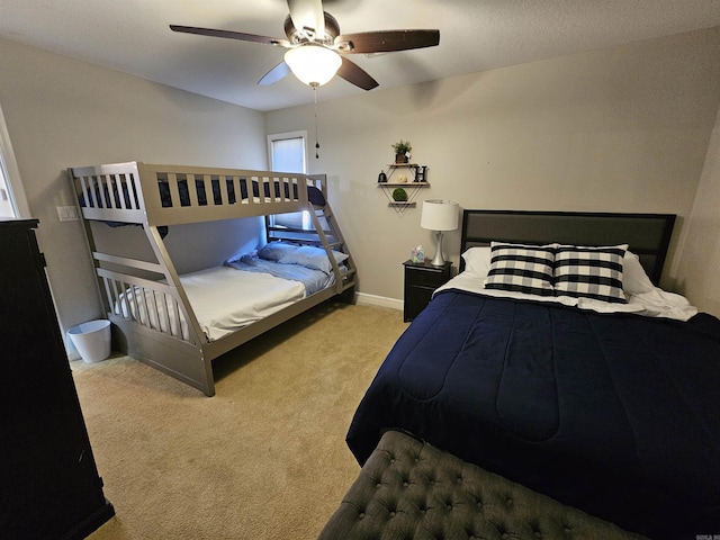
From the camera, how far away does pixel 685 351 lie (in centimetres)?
143

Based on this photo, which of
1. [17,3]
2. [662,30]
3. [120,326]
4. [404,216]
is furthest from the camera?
[404,216]

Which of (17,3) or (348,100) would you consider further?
(348,100)

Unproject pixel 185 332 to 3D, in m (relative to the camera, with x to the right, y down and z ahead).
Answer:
(-1.24, 0.44, 2.12)

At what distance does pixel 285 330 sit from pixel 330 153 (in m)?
2.14

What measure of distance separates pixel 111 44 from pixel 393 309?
336 centimetres

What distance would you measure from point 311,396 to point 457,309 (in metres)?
1.17

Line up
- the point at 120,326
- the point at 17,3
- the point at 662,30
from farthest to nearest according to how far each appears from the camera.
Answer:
the point at 120,326 → the point at 662,30 → the point at 17,3

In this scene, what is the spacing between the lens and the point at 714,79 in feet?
6.62

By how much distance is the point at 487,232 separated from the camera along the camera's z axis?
290cm

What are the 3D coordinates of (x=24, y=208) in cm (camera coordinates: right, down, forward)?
(-247, -45, 220)

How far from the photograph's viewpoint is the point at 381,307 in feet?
12.1

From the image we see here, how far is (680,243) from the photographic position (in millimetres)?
2277

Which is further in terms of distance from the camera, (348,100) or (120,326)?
(348,100)

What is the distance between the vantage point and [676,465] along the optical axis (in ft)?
2.88

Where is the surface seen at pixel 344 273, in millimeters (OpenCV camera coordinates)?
(-184, 48, 3609)

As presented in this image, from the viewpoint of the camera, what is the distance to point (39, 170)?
7.41 feet

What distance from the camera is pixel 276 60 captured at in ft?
7.86

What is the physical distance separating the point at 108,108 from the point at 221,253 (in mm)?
1697

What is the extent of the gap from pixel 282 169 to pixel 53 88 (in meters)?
2.23

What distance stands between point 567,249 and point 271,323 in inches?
96.2

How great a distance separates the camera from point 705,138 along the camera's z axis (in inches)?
82.7
